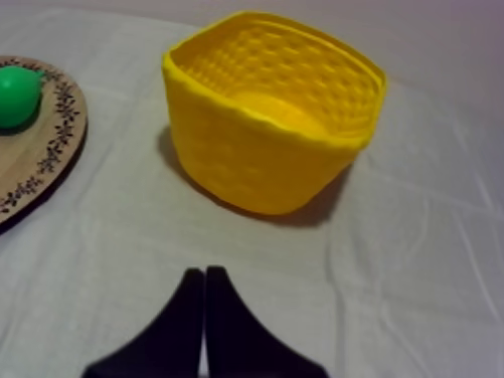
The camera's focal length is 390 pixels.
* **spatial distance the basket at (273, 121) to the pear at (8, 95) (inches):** 9.9
